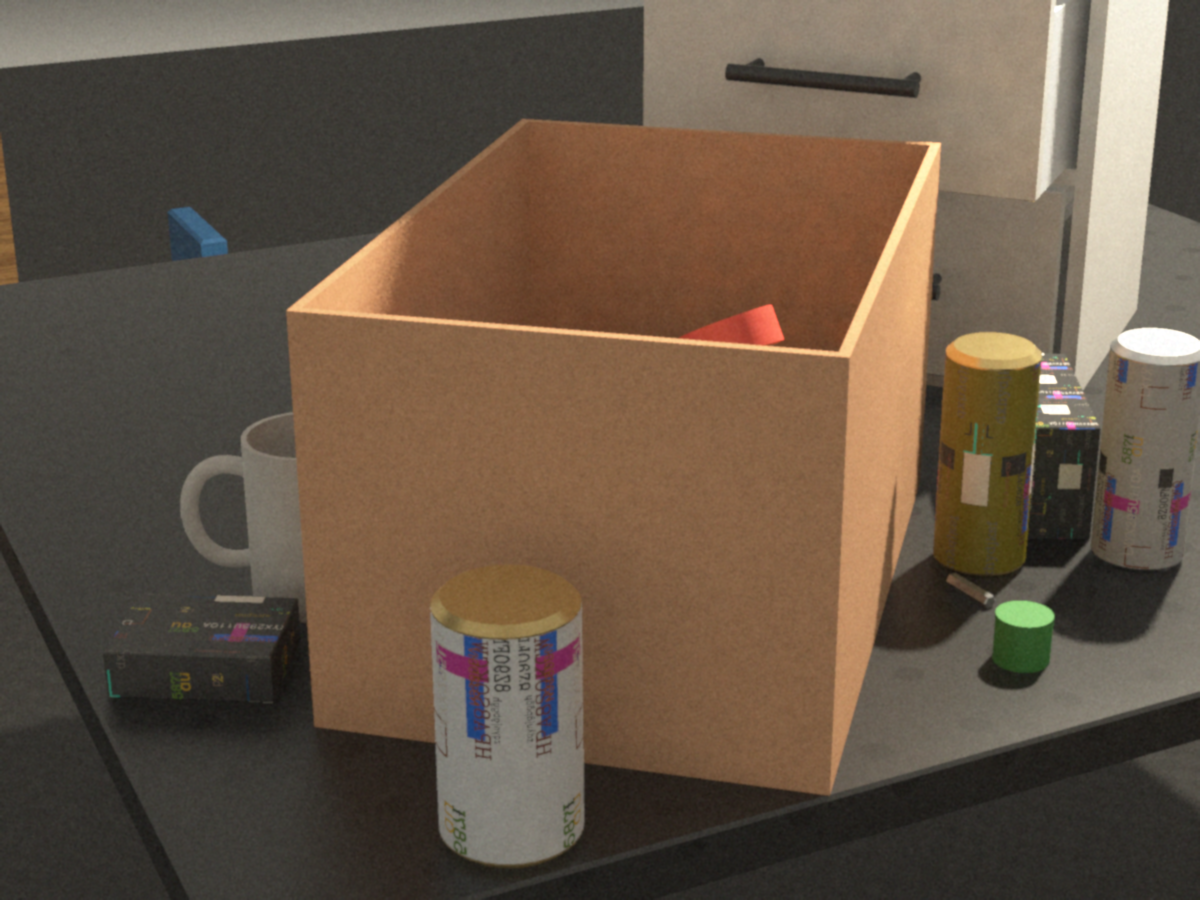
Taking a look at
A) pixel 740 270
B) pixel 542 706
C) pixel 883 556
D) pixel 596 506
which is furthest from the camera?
pixel 740 270

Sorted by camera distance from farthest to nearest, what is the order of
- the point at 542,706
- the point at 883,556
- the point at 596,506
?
the point at 883,556 → the point at 596,506 → the point at 542,706

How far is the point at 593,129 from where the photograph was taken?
1.262 meters

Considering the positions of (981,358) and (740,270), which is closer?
(981,358)

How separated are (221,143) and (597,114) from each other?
2.861 ft

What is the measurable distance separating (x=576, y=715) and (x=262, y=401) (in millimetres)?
603

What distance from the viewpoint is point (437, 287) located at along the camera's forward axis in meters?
1.129

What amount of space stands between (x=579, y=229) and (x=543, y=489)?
384 mm

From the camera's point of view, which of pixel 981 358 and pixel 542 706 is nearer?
pixel 542 706

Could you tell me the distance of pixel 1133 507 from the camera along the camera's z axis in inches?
45.67

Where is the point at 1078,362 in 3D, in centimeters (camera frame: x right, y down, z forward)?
(33.2, -6.1, 141.5)

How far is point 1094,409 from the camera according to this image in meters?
1.414

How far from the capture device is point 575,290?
130.6cm

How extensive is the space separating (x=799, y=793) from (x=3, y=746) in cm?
140.9

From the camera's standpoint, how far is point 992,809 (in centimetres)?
204.2

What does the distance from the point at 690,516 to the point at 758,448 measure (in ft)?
0.156

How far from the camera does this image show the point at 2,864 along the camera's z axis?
196.1 cm

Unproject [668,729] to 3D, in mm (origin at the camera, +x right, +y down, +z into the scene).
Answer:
(33, 133, 972)

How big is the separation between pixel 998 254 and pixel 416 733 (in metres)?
0.593

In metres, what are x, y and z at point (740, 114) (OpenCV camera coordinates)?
(0.093, -0.221, 1.346)

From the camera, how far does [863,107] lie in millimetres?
1309

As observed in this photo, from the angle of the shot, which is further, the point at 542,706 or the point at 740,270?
the point at 740,270

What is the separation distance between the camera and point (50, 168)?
14.233ft
